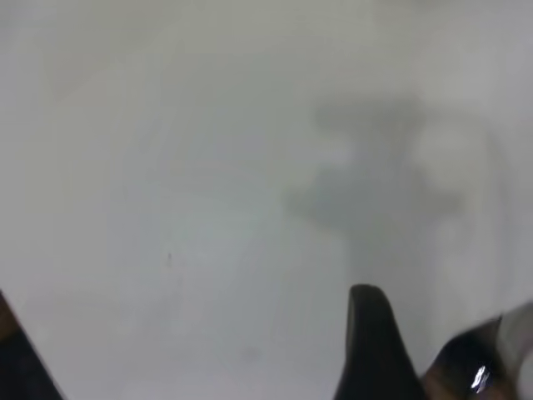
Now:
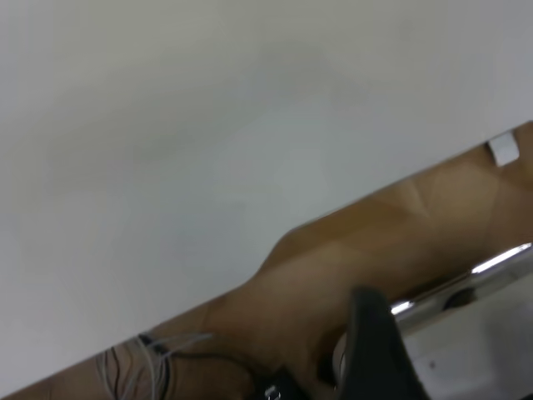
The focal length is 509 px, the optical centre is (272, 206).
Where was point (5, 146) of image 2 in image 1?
[213, 273]
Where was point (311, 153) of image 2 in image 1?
[471, 263]
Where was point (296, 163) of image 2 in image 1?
[457, 273]
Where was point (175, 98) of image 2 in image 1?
[340, 223]
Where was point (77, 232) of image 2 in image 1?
[279, 337]
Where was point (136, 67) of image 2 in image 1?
[303, 198]
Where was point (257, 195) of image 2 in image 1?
[424, 302]
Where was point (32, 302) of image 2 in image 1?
[256, 387]
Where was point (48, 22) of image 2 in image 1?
[225, 167]
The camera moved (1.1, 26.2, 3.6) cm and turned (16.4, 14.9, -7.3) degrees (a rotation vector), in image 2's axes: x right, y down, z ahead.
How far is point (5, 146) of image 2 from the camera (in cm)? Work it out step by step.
Match in image 1: (213, 273)
Lens distortion: small
Corrected for the turn = (213, 273) rotated by (-16.4, -14.9, 7.3) degrees = (39, 424)
Shift in y = 424 − 146 = 278 px
Pixels from centre = 424 − 206 = 218 px
Depth = (focal length × move down − pixels from centre × move ahead) / shift = (509 × 26.2 − 218 × 3.6) / 278 = (13335.8 − 784.8) / 278 = 12551 / 278 = 45.1 cm
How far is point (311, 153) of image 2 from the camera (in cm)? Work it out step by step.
Match in image 1: (471, 263)
Lens distortion: small
Corrected for the turn = (471, 263) rotated by (-16.4, -14.9, 7.3) degrees = (321, 429)
Shift in y = 429 − 153 = 276 px
Pixels from centre = 429 − 206 = 223 px
Depth = (focal length × move down − pixels from centre × move ahead) / shift = (509 × 26.2 − 223 × 3.6) / 276 = (13335.8 − 802.8) / 276 = 12533 / 276 = 45.4 cm
